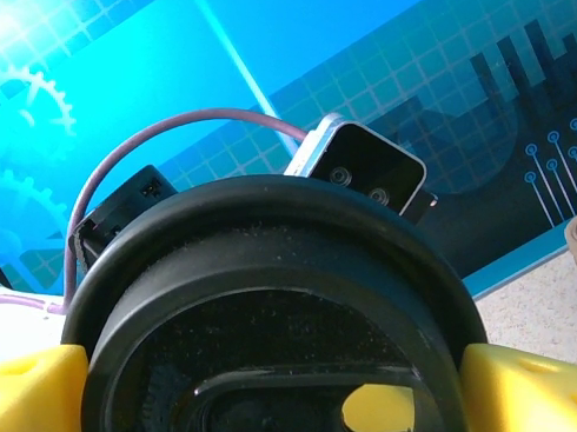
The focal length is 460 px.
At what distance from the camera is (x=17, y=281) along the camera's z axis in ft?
2.313

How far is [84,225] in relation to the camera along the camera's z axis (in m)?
0.216

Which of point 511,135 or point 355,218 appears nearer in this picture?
point 355,218

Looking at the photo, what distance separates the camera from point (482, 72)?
2.187ft

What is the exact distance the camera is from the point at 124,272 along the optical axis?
8.9cm

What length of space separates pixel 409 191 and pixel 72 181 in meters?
0.605

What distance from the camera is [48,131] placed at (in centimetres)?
64.0

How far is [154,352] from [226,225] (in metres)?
0.026

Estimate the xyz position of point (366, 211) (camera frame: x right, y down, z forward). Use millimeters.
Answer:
(14, -1, 87)

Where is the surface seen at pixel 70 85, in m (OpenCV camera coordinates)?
(-0.307, -0.184, 0.624)

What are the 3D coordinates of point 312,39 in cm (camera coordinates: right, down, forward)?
(3.3, -24.5, 63.2)

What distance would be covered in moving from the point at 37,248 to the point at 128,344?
0.712 m

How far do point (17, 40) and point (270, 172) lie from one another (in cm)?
39.5

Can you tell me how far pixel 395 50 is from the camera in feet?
2.120

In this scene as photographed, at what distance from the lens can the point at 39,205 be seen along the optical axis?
0.671 meters

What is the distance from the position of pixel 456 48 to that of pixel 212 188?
66.1 cm

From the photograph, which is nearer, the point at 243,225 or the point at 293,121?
the point at 243,225

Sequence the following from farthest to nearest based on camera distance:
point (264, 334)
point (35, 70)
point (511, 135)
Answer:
point (511, 135) → point (35, 70) → point (264, 334)

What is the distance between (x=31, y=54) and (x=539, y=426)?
71.3 centimetres

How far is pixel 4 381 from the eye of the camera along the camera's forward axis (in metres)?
0.073

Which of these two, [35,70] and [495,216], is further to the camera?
[495,216]

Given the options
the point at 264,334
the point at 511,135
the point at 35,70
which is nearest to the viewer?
the point at 264,334

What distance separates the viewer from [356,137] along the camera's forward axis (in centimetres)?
17.5
